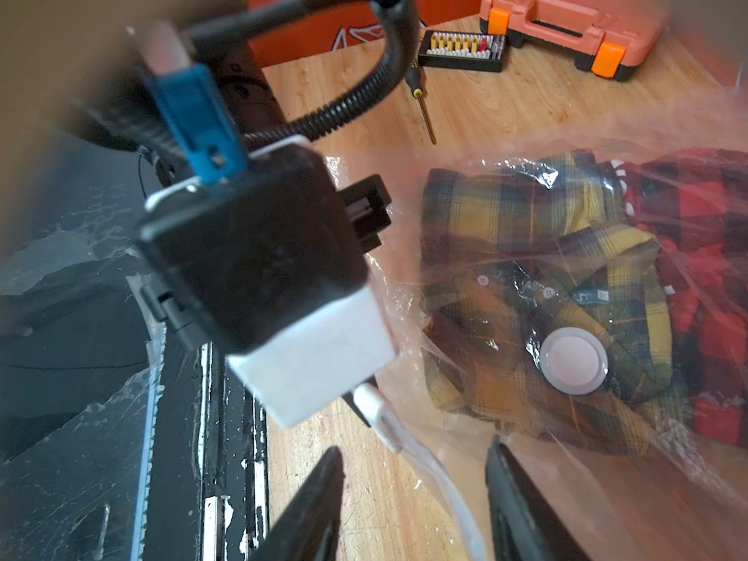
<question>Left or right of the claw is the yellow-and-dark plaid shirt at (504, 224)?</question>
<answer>right</answer>
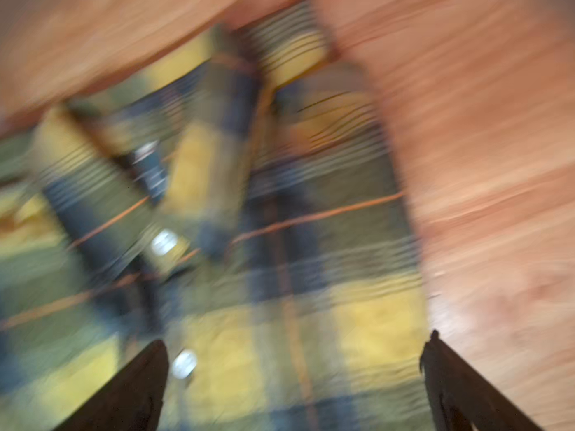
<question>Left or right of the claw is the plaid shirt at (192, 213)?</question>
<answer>left</answer>
